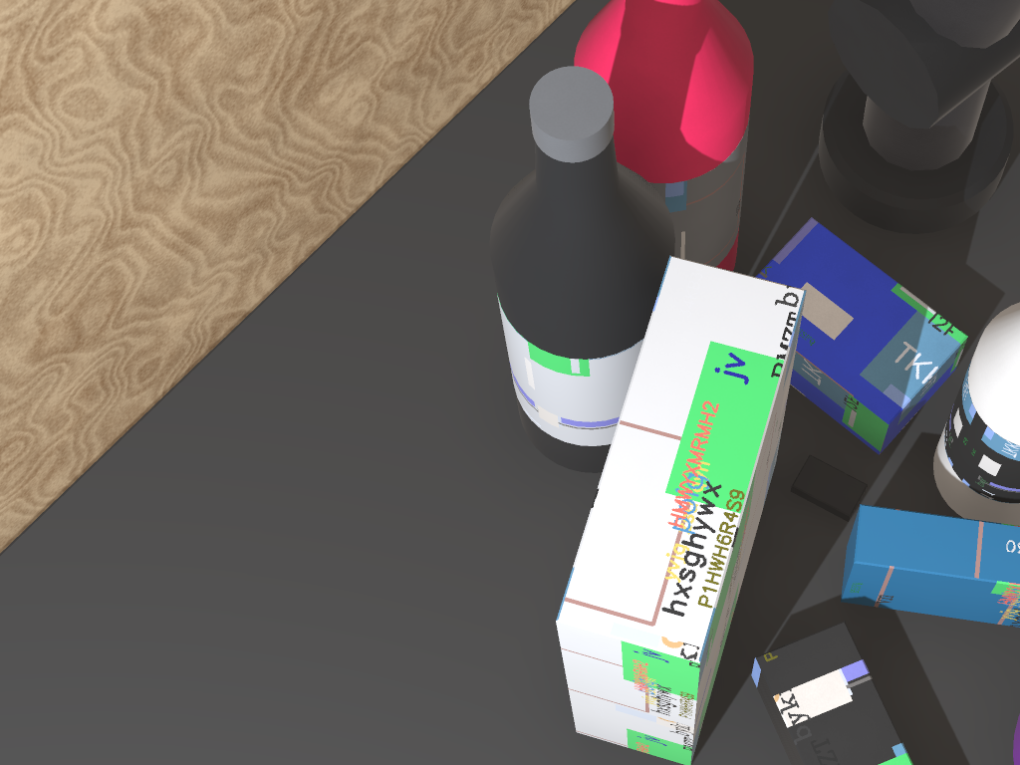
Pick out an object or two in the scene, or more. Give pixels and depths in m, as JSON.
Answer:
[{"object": "bottle", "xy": [577, 271], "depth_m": 0.781}]

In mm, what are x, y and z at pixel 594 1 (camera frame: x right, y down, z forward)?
(45, -205, 1071)

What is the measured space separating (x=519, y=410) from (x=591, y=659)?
8.64 inches

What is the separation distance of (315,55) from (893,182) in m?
0.387

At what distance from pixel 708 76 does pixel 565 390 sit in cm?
15.4

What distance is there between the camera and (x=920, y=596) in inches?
35.89

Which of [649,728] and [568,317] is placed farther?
[649,728]

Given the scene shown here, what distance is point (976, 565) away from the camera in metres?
0.876

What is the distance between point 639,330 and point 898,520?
0.157 meters

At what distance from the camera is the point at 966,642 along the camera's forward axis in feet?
3.060

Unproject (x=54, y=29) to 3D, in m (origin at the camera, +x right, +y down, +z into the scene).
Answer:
(-0.224, -0.174, 0.981)

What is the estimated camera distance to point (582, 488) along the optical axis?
3.191ft

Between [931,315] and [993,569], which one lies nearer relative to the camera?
[993,569]

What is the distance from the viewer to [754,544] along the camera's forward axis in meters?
0.957

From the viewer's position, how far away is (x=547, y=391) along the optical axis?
885 mm

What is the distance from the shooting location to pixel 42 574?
0.975 m

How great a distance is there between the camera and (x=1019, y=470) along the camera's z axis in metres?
0.872
